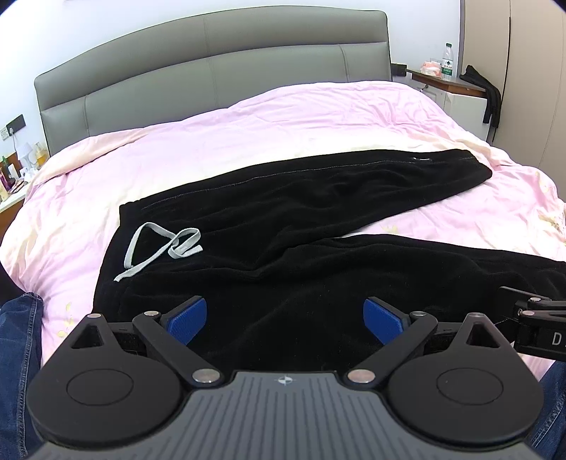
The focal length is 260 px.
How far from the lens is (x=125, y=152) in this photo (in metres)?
0.72

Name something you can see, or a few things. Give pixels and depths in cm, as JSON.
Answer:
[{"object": "grey headboard", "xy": [212, 60], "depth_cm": 94.1}, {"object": "grey drawstring", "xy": [159, 248], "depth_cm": 38.6}, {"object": "bottle", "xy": [448, 62], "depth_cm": 95.9}, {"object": "pink duvet", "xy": [283, 117], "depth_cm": 77.8}]

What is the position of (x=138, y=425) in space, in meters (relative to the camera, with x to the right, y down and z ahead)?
(-0.031, 0.040, 0.039)

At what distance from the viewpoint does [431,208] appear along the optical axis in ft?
1.52

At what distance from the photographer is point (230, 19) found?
871mm

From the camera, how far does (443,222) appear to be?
427mm

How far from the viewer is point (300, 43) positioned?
997 mm

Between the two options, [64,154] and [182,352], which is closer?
[182,352]

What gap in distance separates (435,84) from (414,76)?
17.0 cm

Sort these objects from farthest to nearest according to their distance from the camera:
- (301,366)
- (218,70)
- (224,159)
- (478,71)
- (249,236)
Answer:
(478,71)
(218,70)
(224,159)
(249,236)
(301,366)

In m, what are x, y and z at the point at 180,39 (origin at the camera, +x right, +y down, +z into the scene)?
(-0.462, -0.880, 0.865)

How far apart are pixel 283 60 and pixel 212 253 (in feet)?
3.36

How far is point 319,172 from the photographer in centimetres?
55.1

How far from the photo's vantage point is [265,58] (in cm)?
98.4

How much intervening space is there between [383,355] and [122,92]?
1308 millimetres

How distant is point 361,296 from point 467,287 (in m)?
0.16

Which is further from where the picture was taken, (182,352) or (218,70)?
(218,70)

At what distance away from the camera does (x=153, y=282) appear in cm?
32.6
